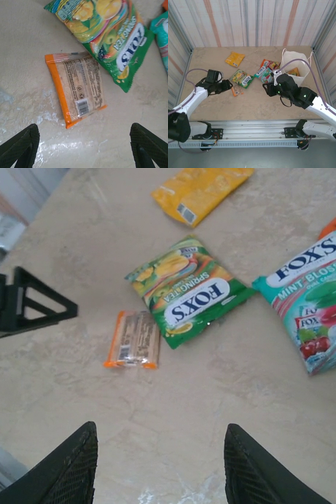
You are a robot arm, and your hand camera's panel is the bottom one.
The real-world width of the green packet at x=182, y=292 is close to 0.121 meters.
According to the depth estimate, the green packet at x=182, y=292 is 0.402 meters from the camera.
